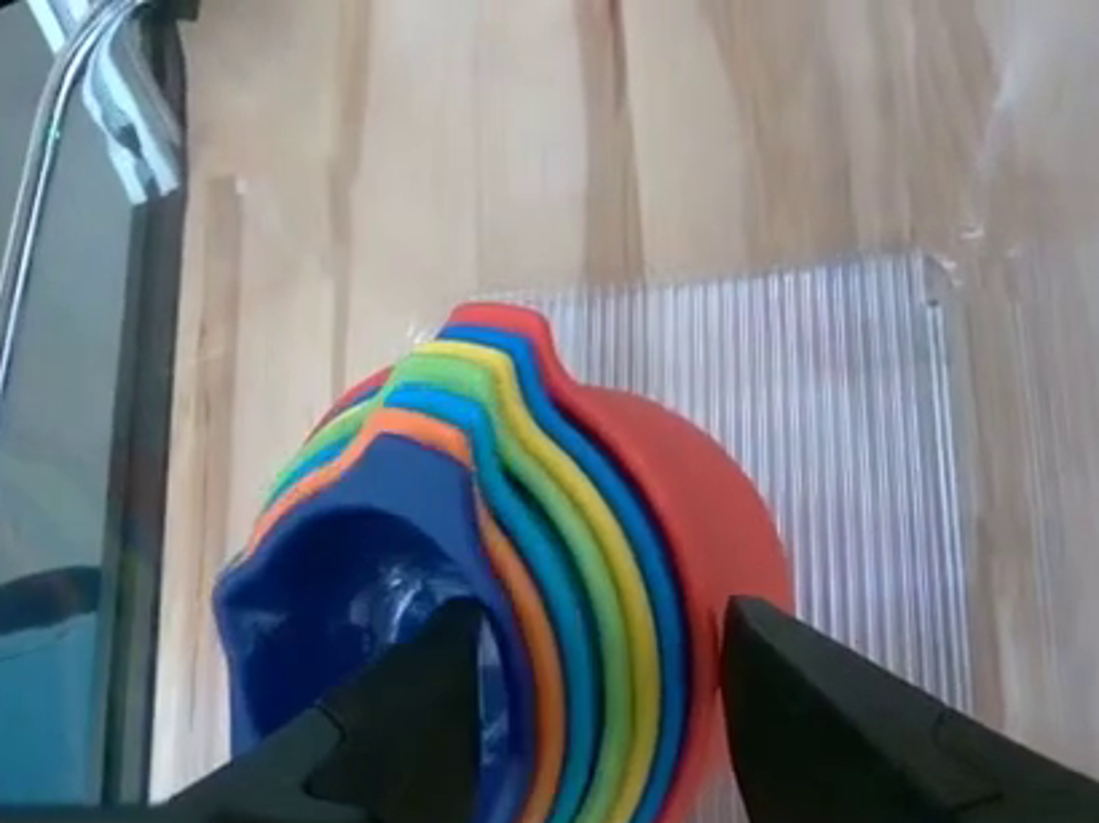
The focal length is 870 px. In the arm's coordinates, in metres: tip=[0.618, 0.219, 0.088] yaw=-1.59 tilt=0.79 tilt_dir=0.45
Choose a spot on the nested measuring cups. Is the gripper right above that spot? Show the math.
Nested measuring cups: at (513, 591)
Going straight down, the gripper lands at: (607, 637)
Error right in the image ≈ -0.006 m
Error up in the image ≈ 0.004 m
Image right, in the arm's axes = (cos(yaw), sin(yaw)) = (cos(-1.59), sin(-1.59)) = (-0.019, -1.000)
Image up, in the arm's axes = (-sin(yaw), cos(yaw)) = (1.000, -0.019)
Move = error right × image right + error up × image up = -0.006 × (-0.019, -1.000) + 0.004 × (1.000, -0.019) = (0.004, 0.006) m
Goal = tip + move = (0.618, 0.219) + (0.004, 0.006) = (0.622, 0.225) m
Length of the move = √(0.004² + 0.006²) = 0.007 m
Lined up (within 0.02 m)? 0.007 < 0.02, so yes
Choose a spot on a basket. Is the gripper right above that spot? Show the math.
Basket: at (864, 349)
Going straight down, the gripper lands at: (607, 637)
Error right in the image ≈ 0.034 m
Error up in the image ≈ 0.069 m
Image right, in the arm's axes = (cos(yaw), sin(yaw)) = (cos(-1.59), sin(-1.59)) = (-0.019, -1.000)
Image up, in the arm's axes = (-sin(yaw), cos(yaw)) = (1.000, -0.019)
Move = error right × image right + error up × image up = 0.034 × (-0.019, -1.000) + 0.069 × (1.000, -0.019) = (0.068, -0.035) m
Goal = tip + move = (0.618, 0.219) + (0.068, -0.035) = (0.686, 0.184) m
Length of the move = √(0.068² + (-0.035)²) = 0.076 m
Lined up (within 0.02 m)? 0.076 ≥ 0.02, so no
